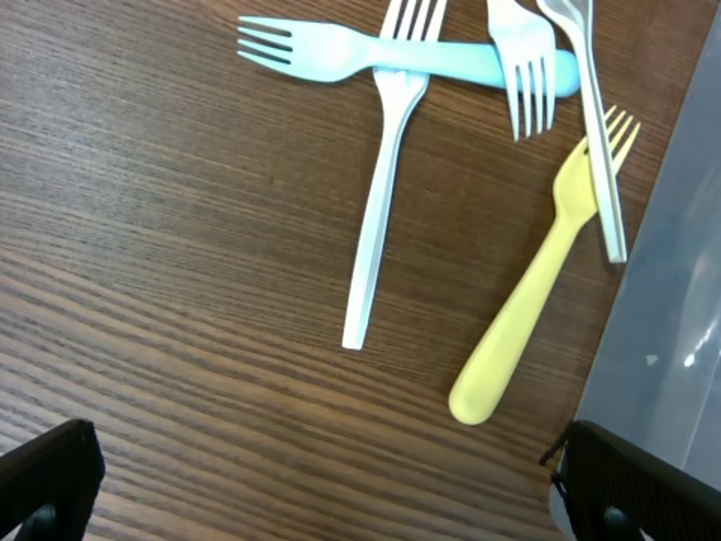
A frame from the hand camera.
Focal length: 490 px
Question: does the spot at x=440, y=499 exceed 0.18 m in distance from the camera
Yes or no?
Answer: yes

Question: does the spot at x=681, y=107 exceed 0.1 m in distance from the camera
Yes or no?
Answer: yes

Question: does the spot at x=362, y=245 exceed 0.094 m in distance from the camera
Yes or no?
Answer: yes

